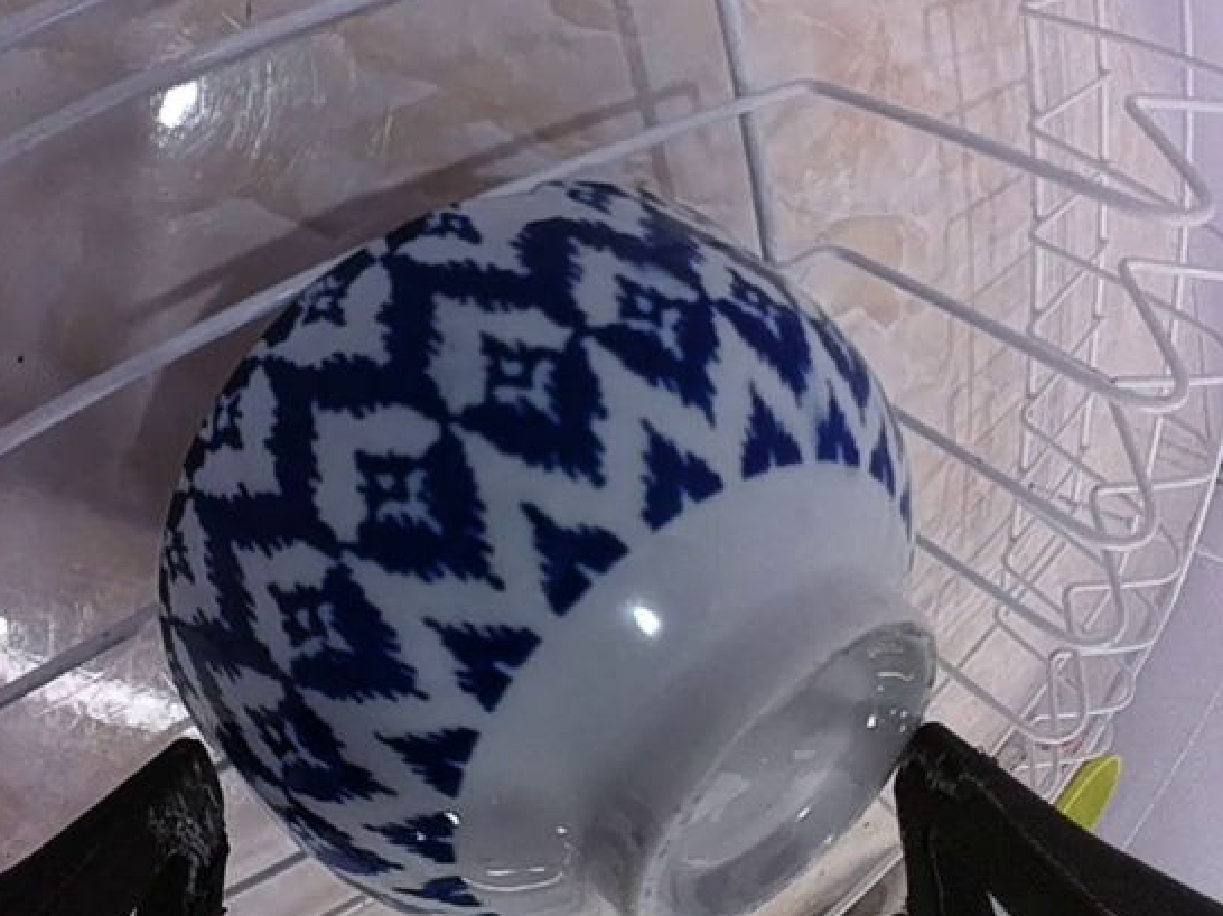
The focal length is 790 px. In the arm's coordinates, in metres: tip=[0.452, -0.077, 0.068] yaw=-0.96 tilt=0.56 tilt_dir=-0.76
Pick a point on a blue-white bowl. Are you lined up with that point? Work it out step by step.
Blue-white bowl: at (540, 621)
Where the gripper would land: (556, 784)
Gap right in the picture ≈ -0.009 m
Gap up in the picture ≈ 0.038 m
Picture right, in the arm's axes = (cos(yaw), sin(yaw)) = (cos(-0.96), sin(-0.96)) = (0.574, -0.819)
Picture up, in the arm's axes = (-sin(yaw), cos(yaw)) = (0.819, 0.574)
Move = gap right × picture right + gap up × picture up = -0.009 × (0.574, -0.819) + 0.038 × (0.819, 0.574) = (0.026, 0.029) m
Target = tip + move = (0.452, -0.077) + (0.026, 0.029) = (0.478, -0.048) m
Length of the move = √(0.026² + 0.029²) = 0.039 m
Lined up (within 0.02 m)? 0.039 ≥ 0.02, so no
